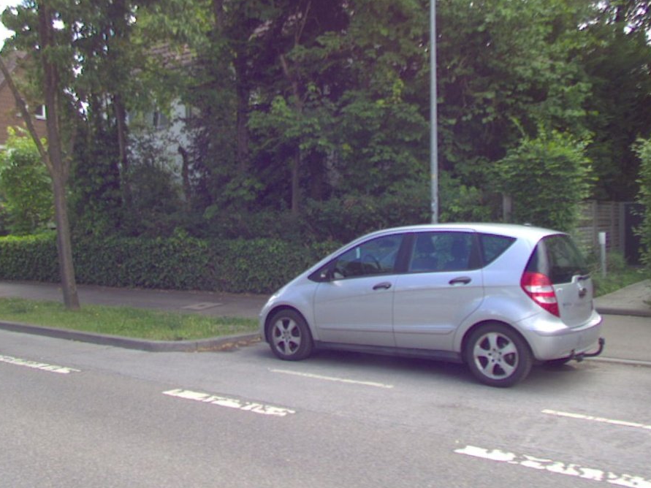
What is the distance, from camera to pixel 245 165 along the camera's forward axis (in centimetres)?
1652

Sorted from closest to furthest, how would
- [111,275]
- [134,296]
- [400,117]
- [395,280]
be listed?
[395,280], [400,117], [134,296], [111,275]

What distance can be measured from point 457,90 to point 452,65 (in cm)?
91

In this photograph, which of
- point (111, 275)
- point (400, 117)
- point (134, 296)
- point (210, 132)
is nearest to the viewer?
point (400, 117)

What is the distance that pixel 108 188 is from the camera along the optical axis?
59.7 ft

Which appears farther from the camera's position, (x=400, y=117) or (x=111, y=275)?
(x=111, y=275)

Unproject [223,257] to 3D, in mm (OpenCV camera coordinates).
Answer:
(-2182, 281, 15347)

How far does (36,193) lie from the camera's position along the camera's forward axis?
81.1ft

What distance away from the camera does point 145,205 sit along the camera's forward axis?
689 inches

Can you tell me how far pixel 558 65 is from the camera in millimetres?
14849

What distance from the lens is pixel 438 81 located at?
13.6m

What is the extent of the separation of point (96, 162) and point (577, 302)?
14.4 metres

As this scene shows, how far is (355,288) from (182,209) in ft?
31.2

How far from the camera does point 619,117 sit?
58.3 ft

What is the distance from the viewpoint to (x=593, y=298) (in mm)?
7838

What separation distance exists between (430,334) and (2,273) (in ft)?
53.2

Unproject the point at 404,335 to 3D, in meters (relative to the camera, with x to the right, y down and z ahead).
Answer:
(0.82, 0.94, 7.82)

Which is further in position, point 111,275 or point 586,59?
point 111,275

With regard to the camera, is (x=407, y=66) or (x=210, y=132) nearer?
(x=407, y=66)

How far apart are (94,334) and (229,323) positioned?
198 cm

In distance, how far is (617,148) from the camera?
17390mm

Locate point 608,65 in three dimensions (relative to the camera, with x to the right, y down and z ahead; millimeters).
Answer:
(6278, -3888, 16913)

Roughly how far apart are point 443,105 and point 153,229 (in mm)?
7057
